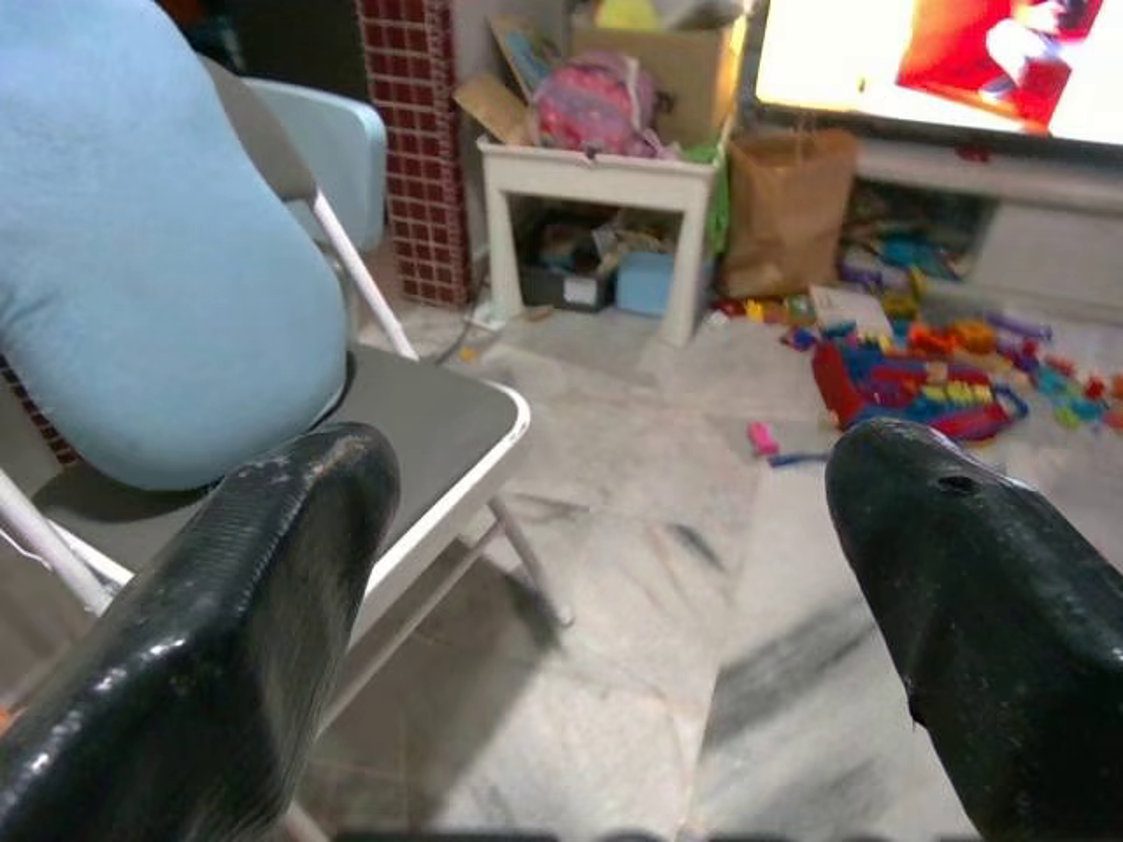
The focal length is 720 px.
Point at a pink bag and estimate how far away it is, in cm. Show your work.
Pixel: (593, 106)
Edges: (533, 99), (654, 106)
Size in the image = √((654 − 533)² + (106 − 99)²) = 121 px
Physical size ≈ 24.3 cm
Distance = focal length × physical size ÷ size in the image = 720 × 24.3 ÷ 121 = 144.6 cm
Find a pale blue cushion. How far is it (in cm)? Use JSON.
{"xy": [172, 325], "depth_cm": 63.1}
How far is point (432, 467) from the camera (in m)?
0.694
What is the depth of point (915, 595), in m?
0.079
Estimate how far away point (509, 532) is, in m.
0.957
